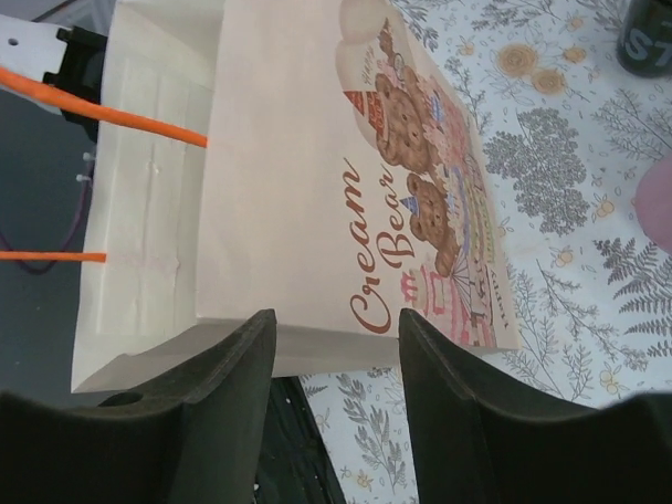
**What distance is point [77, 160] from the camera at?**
Around 553 millimeters

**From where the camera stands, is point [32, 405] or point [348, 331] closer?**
Point [32, 405]

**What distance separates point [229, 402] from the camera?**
Around 88 millimeters

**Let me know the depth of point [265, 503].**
Around 388 millimeters

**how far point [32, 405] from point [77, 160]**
Around 610 millimeters

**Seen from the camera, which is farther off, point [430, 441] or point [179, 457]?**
Point [430, 441]

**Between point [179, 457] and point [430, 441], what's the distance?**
Around 57 millimeters

